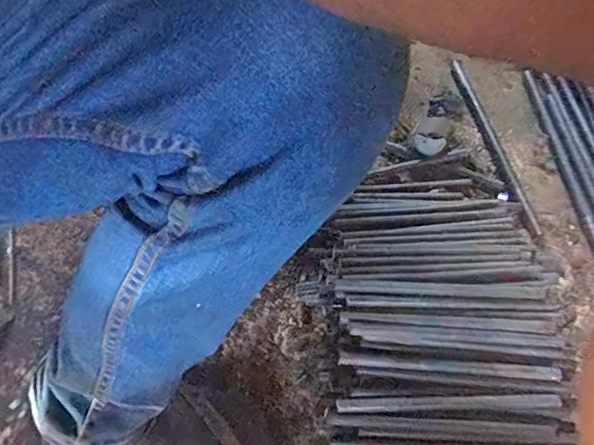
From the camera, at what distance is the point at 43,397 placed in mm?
404

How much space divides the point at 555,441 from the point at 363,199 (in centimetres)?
33.4

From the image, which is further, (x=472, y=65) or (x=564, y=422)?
(x=472, y=65)

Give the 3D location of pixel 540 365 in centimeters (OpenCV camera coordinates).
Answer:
(22.9, 13.4, 46.0)

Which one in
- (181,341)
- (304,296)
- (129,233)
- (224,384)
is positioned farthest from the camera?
(304,296)

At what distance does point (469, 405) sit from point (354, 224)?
232mm

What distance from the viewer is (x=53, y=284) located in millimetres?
605

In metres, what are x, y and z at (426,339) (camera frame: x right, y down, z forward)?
(0.123, 0.111, 0.465)

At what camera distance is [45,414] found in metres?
0.40

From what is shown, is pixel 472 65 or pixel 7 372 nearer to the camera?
pixel 7 372

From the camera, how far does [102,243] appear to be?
28.6cm

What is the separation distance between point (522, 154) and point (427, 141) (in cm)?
13.2

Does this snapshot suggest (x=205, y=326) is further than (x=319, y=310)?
No

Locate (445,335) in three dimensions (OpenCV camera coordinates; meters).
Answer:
(0.141, 0.107, 0.465)

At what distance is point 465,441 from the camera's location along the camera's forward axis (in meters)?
0.45

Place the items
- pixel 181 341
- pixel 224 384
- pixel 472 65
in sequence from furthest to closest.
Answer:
pixel 472 65, pixel 224 384, pixel 181 341

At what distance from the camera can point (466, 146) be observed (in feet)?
2.32

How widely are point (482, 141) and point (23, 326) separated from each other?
648mm

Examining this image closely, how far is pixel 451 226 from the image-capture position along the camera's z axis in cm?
58.0

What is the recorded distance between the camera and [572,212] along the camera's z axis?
63.6 centimetres

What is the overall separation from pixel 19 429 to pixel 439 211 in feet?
1.74

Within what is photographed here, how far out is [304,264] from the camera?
0.61 meters

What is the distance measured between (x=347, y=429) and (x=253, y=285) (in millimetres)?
239
